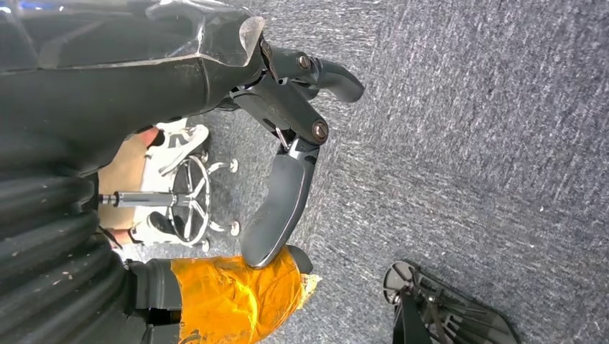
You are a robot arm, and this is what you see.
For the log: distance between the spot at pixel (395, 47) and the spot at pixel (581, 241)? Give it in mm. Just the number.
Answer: 466
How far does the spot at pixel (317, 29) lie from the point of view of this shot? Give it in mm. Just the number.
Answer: 804
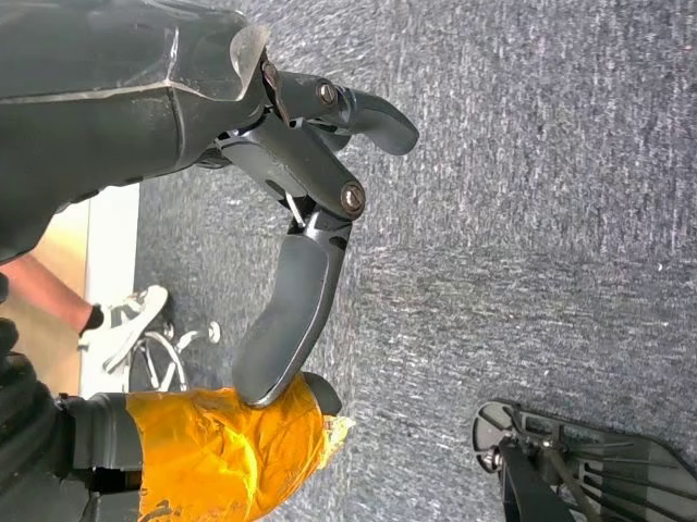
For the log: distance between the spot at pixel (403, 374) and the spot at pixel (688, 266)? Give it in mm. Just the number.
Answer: 376
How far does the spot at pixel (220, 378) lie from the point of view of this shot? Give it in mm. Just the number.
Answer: 986
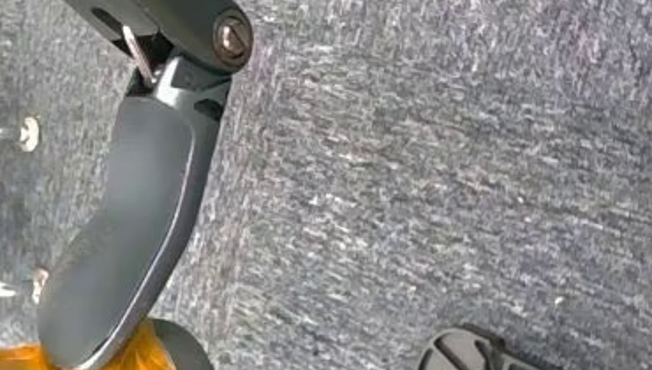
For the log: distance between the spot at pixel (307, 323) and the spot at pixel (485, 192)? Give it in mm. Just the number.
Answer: 210
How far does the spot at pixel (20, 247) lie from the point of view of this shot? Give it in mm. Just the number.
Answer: 969
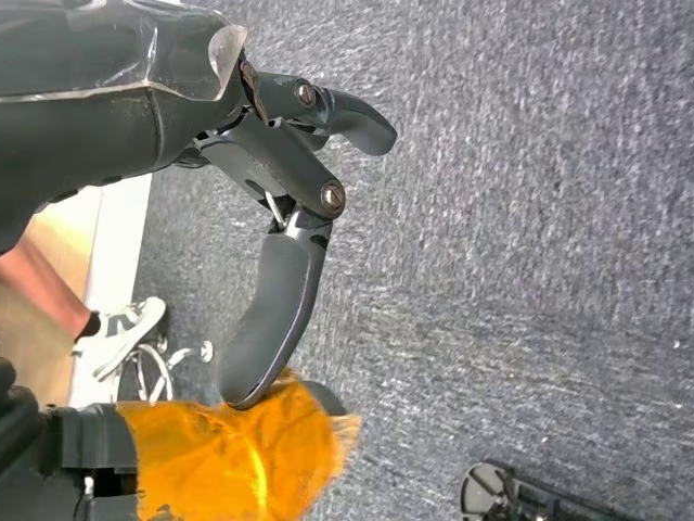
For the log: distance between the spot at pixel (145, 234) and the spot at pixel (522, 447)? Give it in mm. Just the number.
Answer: 1056
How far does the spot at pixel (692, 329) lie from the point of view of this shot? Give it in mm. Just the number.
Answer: 467
